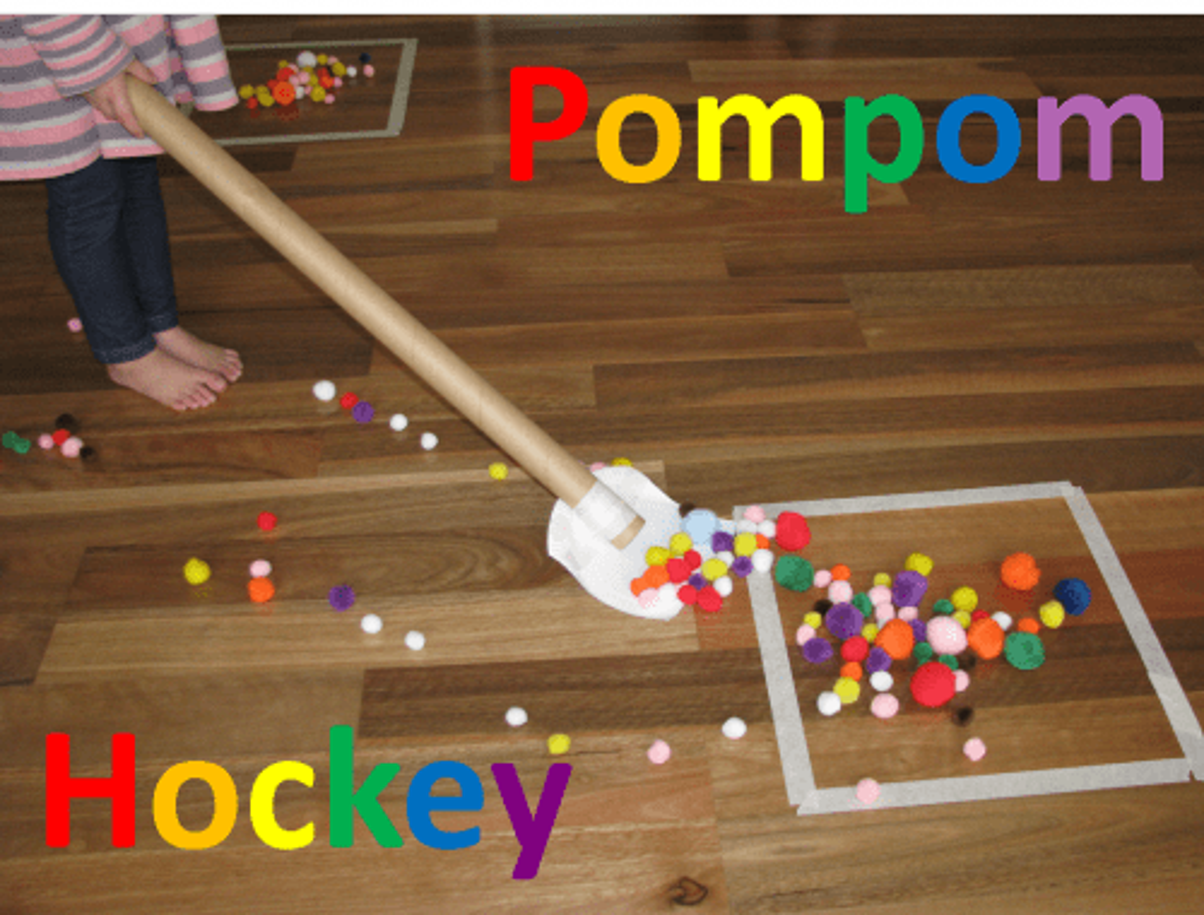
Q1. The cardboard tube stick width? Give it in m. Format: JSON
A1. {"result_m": 0.04}

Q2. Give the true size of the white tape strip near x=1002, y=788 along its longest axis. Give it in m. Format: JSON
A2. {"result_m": 0.41}

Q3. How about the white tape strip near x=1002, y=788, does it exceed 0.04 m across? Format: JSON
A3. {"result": false}

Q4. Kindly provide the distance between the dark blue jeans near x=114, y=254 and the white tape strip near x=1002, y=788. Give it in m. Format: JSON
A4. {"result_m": 1.21}

